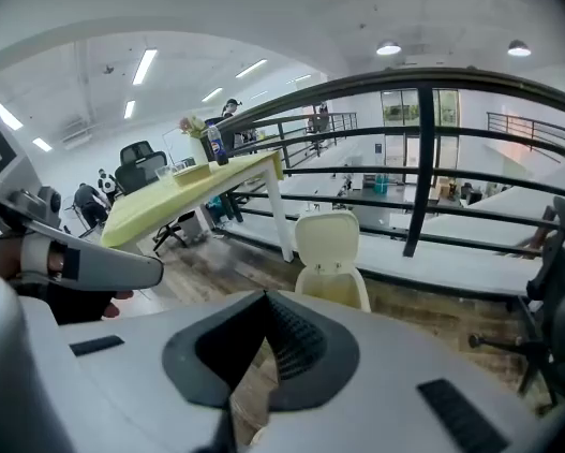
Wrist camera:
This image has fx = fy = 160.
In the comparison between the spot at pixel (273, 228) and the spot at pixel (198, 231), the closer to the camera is the spot at pixel (273, 228).
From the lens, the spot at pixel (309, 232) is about 47 centimeters away.
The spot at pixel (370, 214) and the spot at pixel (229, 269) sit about 435 centimeters from each other.
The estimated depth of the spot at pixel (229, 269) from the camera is 122 centimeters.
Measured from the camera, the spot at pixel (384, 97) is 456 centimeters away.
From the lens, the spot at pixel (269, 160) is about 78 centimeters away.
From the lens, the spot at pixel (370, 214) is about 437 centimeters away.
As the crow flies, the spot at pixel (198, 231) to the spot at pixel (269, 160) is 136 centimeters.
